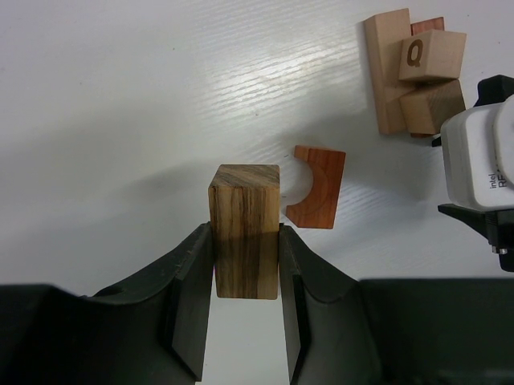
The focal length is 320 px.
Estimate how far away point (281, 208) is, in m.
0.259
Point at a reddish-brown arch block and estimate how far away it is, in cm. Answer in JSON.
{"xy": [316, 186], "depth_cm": 25.1}
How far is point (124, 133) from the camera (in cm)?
21.8
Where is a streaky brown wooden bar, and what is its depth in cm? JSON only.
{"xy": [245, 192], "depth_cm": 12.8}
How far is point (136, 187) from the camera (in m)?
0.228
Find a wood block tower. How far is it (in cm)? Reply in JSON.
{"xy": [414, 72], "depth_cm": 22.9}
